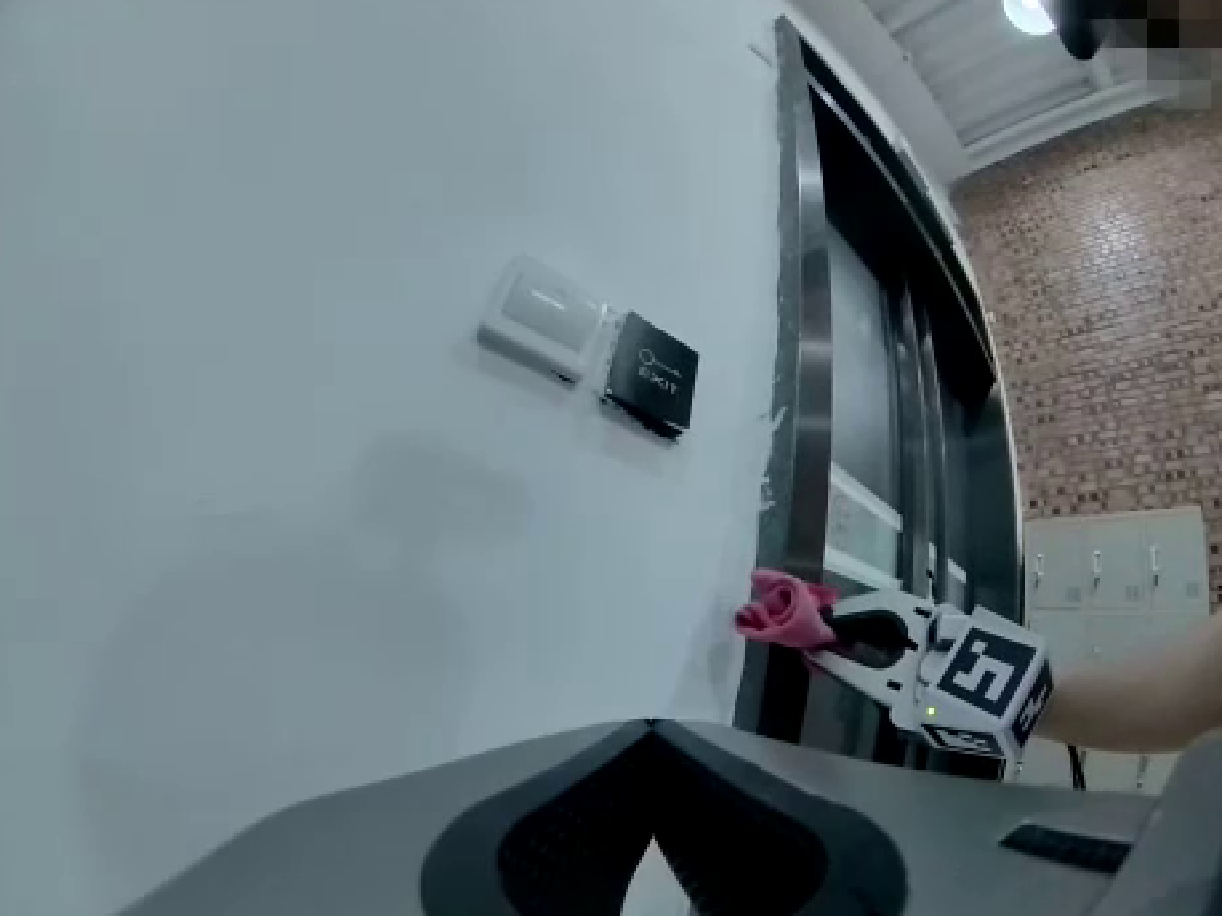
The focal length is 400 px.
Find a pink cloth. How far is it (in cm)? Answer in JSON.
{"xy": [781, 616], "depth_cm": 31.6}
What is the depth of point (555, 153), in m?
0.311
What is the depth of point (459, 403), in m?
0.249
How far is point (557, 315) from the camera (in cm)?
28.9
